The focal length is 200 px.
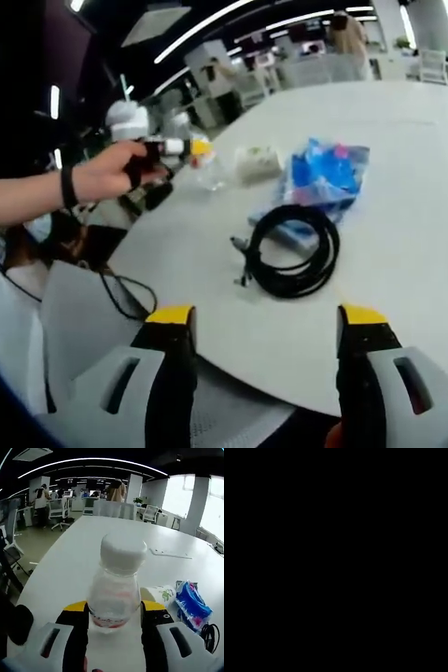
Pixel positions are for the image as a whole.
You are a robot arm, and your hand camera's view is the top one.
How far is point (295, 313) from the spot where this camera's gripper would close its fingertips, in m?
0.074

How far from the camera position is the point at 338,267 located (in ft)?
0.600

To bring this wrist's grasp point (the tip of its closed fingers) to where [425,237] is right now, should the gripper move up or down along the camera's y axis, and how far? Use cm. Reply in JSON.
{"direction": "up", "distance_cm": 3.4}

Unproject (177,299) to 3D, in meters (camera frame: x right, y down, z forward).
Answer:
(-0.072, 0.108, 0.269)

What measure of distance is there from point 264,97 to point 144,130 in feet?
9.468

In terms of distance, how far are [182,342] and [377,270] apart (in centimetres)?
19.2

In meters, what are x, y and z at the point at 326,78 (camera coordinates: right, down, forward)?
(0.528, -0.823, 0.773)

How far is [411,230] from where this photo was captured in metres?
0.152

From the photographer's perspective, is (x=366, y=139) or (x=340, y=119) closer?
(x=366, y=139)

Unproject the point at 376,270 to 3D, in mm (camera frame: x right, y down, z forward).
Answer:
(154, 51, 154)

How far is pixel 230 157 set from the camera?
511mm

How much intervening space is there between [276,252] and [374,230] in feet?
0.415

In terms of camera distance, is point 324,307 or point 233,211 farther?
point 233,211

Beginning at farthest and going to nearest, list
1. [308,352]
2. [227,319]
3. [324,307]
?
[227,319]
[324,307]
[308,352]

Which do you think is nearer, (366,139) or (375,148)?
(375,148)

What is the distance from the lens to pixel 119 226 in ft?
5.194

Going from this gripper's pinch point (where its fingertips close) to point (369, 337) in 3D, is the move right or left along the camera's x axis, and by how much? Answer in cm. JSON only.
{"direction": "right", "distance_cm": 1.8}

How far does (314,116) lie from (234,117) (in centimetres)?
315.5

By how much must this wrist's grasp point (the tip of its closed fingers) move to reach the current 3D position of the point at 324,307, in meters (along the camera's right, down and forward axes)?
(0.061, 0.032, 0.039)

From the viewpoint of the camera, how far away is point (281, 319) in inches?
7.06

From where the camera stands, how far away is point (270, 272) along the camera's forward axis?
20.2cm

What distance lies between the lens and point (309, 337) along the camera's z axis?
5.99 inches

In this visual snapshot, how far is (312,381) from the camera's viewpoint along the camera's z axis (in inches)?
4.76

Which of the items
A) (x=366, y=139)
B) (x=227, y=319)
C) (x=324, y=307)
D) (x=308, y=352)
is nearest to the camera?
(x=308, y=352)

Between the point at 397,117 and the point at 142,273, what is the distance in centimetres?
68.8

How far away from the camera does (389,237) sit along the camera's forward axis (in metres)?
0.166

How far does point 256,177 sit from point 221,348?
0.311 m
